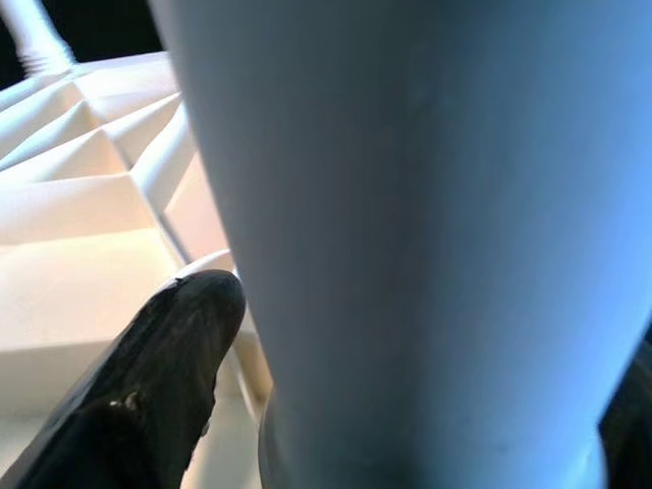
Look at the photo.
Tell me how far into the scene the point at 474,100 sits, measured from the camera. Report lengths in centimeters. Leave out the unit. 4.3
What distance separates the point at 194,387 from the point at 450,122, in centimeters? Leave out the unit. 6.0
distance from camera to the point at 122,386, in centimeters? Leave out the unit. 5.9
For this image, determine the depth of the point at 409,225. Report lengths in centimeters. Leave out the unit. 4.9
